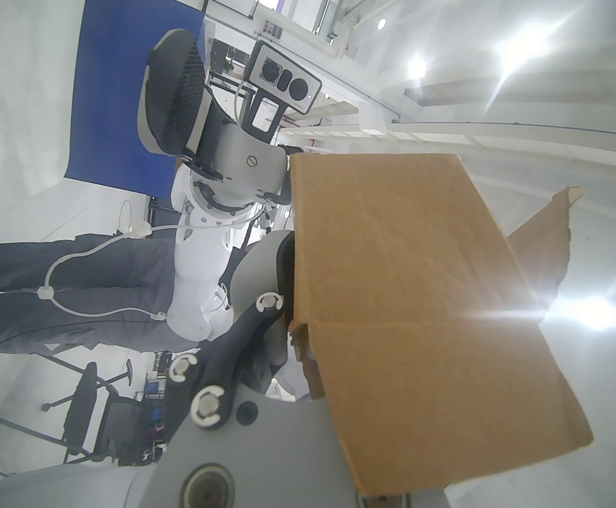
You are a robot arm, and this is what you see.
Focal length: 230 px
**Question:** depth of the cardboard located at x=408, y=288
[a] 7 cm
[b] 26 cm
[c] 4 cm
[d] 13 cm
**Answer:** [a] 7 cm

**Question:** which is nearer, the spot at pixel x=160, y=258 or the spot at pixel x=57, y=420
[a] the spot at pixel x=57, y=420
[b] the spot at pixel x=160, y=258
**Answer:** [b] the spot at pixel x=160, y=258

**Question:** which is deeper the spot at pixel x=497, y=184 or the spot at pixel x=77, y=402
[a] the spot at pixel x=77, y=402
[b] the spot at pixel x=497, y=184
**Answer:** [b] the spot at pixel x=497, y=184

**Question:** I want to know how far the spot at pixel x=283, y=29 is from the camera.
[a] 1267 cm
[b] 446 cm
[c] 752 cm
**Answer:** [b] 446 cm

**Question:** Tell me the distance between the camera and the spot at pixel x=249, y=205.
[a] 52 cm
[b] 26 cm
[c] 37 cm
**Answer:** [b] 26 cm

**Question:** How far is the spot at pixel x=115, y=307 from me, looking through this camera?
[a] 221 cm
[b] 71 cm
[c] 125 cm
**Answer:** [b] 71 cm

